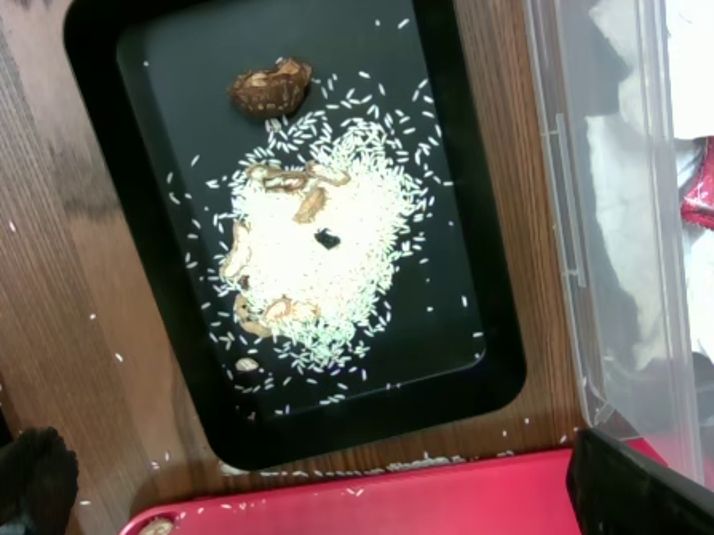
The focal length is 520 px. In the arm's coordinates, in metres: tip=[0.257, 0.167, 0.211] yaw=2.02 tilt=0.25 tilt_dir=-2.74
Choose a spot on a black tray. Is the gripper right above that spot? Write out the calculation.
Black tray: pixel (158, 50)
Going straight down, the gripper lands at: (315, 252)
Gap right in the image ~ -0.088 m
Gap up in the image ~ 0.112 m
Image right, in the arm's axes = (cos(yaw), sin(yaw)) = (cos(2.02), sin(2.02)) = (-0.434, 0.901)
Image up, in the arm's axes = (-sin(yaw), cos(yaw)) = (-0.901, -0.434)
Move = gap right * image right + gap up * image up = -0.088 * (-0.434, 0.901) + 0.112 * (-0.901, -0.434) = (-0.063, -0.128) m
New position = tip + move = (0.257, 0.167) + (-0.063, -0.128) = (0.194, 0.039) m
Distance to move = sqrt((-0.063)**2 + (-0.128)**2) = 0.143 m
Lined up (within 0.02 m)? 0.143 >= 0.02, so no
